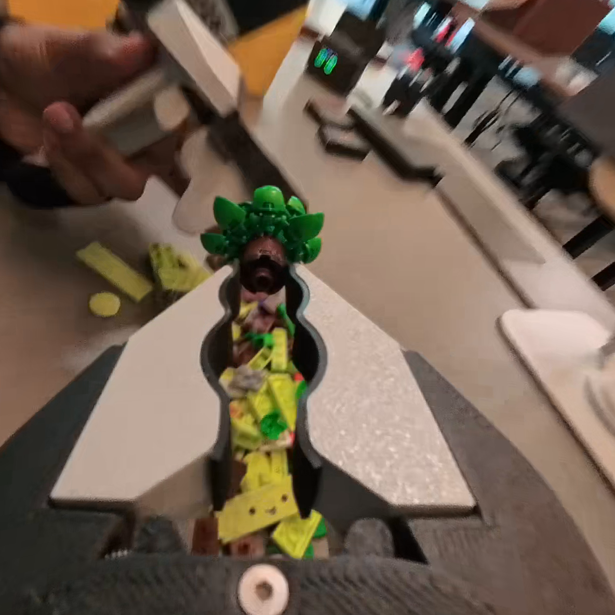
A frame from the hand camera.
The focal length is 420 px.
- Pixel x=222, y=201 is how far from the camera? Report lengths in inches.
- ~5.6 in
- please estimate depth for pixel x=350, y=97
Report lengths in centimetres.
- ~63.9 cm
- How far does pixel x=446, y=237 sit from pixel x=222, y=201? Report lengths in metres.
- ~0.375 m
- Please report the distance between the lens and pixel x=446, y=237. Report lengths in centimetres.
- ~47.1 cm
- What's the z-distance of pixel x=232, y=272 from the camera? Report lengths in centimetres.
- ~12.1 cm
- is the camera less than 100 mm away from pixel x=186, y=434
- yes
